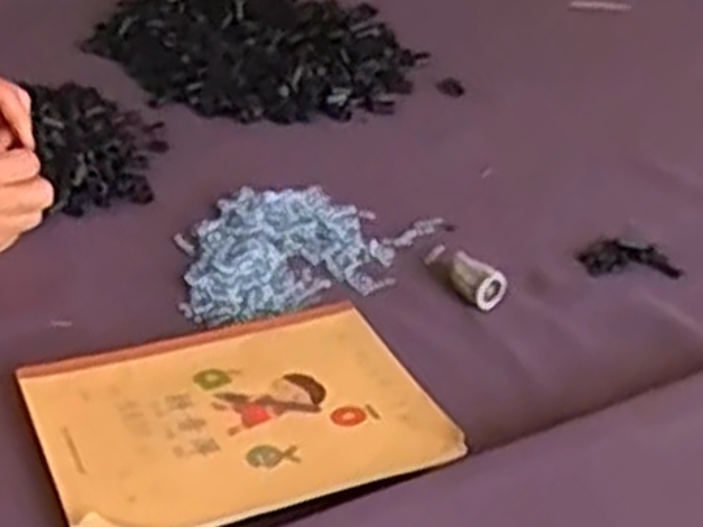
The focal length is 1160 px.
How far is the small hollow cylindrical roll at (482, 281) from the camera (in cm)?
74.5
